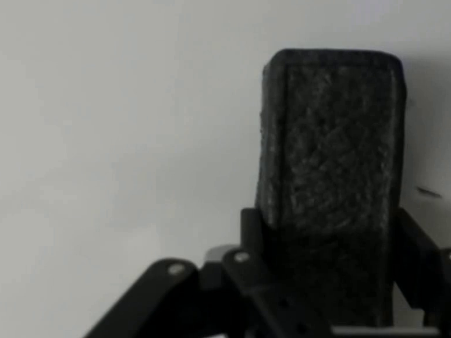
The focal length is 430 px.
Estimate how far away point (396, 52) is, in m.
0.18
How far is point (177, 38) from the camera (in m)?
0.19
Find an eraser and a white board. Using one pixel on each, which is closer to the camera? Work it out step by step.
Eraser: at (336, 145), depth ≈ 14.5 cm
White board: at (71, 122), depth ≈ 18.9 cm
Depths: 14.5 < 18.9
Closer to the camera: eraser
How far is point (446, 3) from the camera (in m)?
0.18
